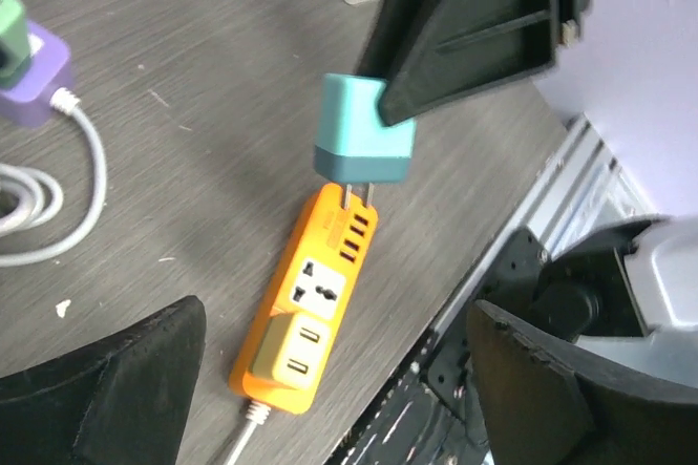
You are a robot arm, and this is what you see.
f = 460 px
In the image, the sideways direction away from the green plug for the gripper is right.
Compared with the purple power strip, the jaws are further to the right in the image.
In this shot, the vertical image direction of the purple power strip with respect to the green plug is down.
